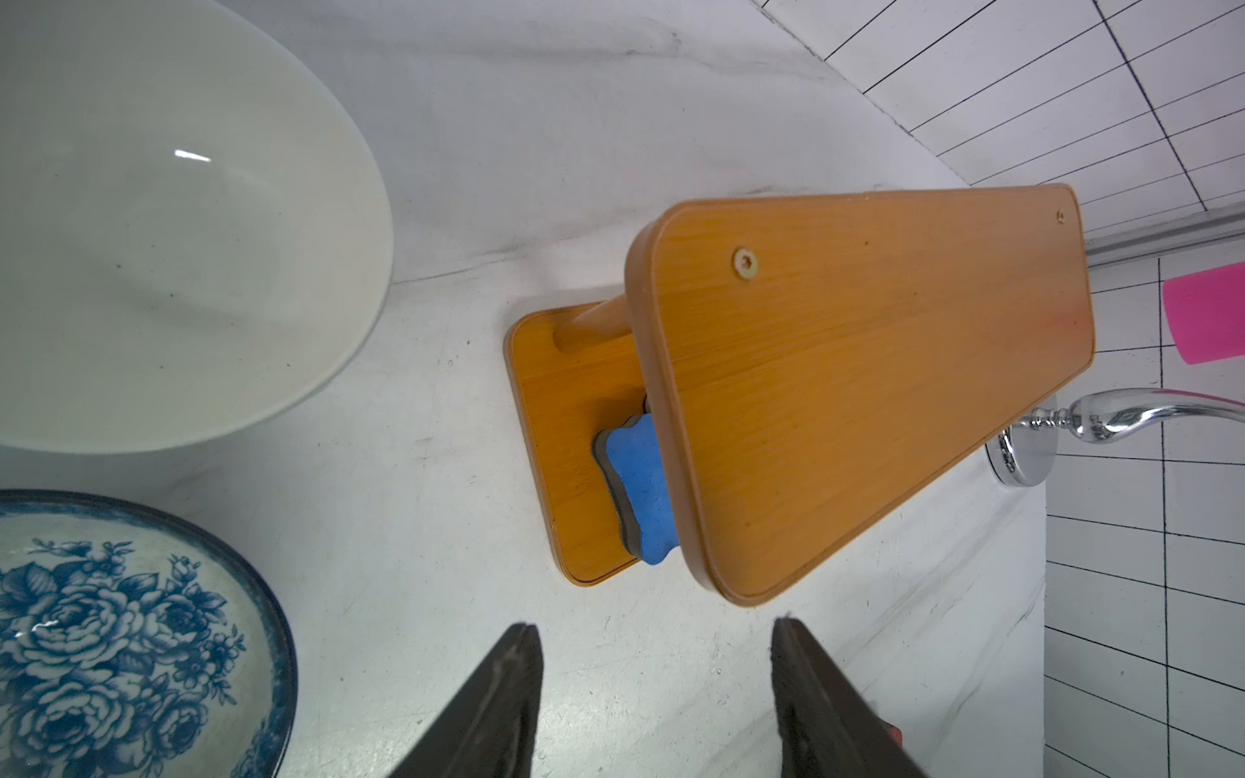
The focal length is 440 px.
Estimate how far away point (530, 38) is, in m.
0.234
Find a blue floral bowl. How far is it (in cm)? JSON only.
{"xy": [149, 676], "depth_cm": 14.7}
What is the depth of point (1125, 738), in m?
0.516
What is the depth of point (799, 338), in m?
0.122
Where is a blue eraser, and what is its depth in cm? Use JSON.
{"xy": [629, 455], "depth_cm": 22.2}
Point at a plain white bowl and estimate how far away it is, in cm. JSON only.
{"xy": [196, 225], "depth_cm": 16.1}
